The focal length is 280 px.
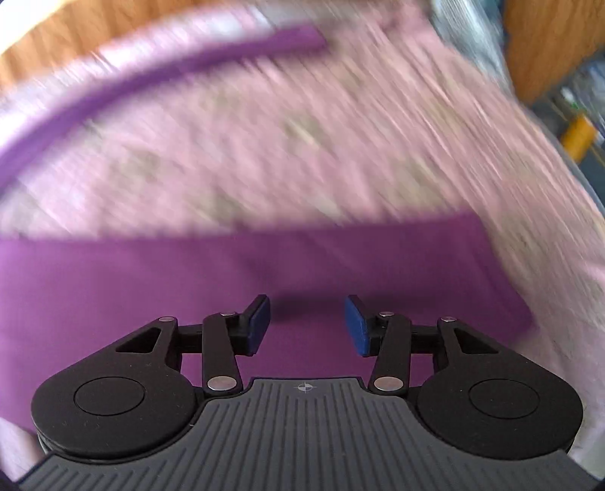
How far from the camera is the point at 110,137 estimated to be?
0.247 meters

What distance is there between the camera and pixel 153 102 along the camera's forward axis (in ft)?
0.922

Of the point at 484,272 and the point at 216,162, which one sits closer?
the point at 484,272

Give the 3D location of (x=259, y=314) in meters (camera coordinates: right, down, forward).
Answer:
(-0.019, 0.030, 0.105)

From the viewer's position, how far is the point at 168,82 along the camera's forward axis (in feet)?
0.986

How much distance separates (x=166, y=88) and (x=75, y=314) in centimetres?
29.2

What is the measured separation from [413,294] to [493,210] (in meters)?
0.118

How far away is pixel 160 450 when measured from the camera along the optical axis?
0.113 feet

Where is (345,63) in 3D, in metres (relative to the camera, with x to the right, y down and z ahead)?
(0.051, -0.236, 0.331)

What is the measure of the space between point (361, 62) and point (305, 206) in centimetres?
27.3

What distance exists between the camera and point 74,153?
0.237m

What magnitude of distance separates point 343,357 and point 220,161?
6.99 inches

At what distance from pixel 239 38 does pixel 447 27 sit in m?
0.438

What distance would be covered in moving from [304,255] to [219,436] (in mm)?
142

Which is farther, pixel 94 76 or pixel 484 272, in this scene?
pixel 94 76

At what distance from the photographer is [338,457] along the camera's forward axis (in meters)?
0.037

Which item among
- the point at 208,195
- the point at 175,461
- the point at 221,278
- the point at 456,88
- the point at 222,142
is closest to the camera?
the point at 175,461

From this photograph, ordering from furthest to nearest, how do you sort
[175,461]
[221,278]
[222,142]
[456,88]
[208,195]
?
[456,88]
[222,142]
[208,195]
[221,278]
[175,461]

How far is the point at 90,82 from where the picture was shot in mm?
343

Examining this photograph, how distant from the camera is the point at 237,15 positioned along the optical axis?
14.56 inches

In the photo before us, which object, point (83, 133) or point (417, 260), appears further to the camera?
point (83, 133)

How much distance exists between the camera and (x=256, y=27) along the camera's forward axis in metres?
0.387

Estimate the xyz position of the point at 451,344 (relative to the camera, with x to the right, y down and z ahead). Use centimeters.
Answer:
(4.1, 3.1, 7.0)
